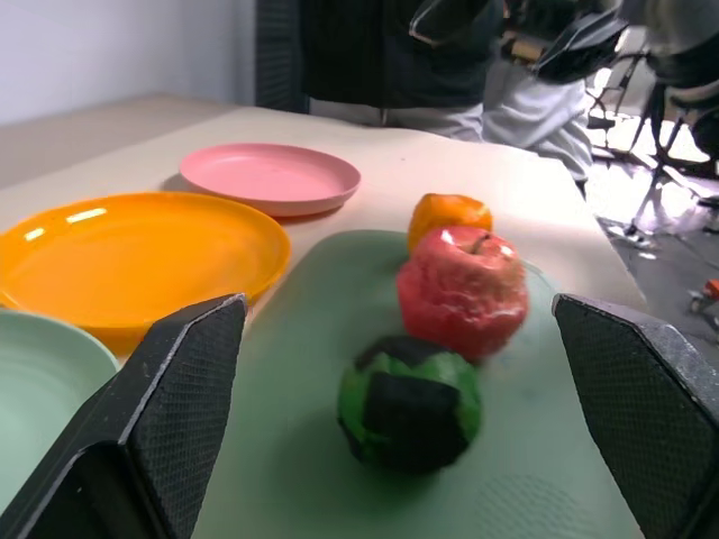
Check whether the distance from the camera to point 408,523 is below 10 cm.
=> no
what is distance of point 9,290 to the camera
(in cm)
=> 27.3
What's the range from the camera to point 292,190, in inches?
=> 19.3
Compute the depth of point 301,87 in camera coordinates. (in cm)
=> 90.2
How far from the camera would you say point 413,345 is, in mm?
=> 193
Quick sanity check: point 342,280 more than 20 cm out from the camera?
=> yes
